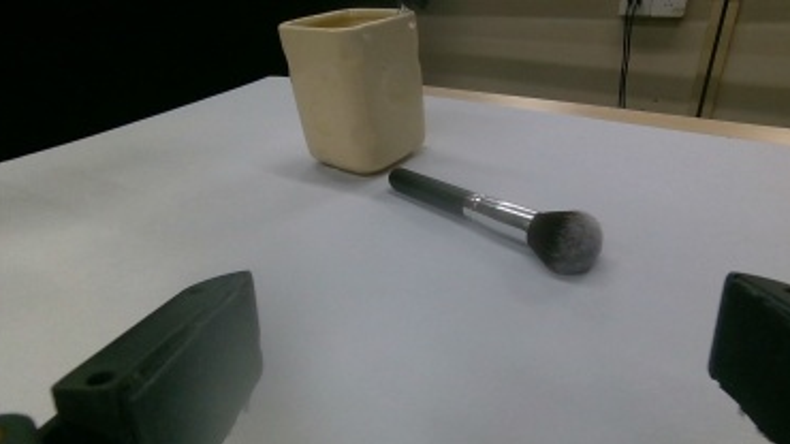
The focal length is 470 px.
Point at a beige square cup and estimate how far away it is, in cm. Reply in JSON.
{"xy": [349, 48], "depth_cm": 30.6}
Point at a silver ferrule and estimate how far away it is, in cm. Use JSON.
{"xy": [502, 216], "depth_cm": 27.3}
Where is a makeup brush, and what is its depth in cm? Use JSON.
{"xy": [562, 233], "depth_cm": 24.1}
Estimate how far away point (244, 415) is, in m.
0.190
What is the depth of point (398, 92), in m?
0.347
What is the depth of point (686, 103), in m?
1.347
